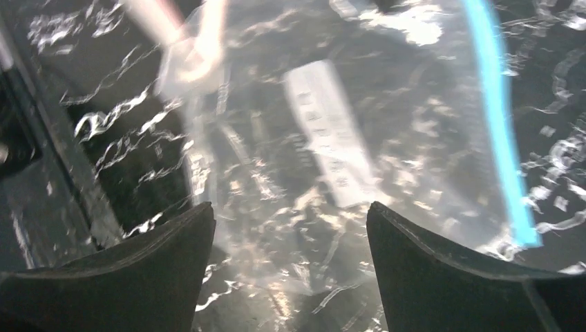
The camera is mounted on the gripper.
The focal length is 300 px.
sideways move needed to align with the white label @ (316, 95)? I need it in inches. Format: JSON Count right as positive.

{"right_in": 1.1}

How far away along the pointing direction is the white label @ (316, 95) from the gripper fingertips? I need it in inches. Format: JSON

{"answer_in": 6.7}

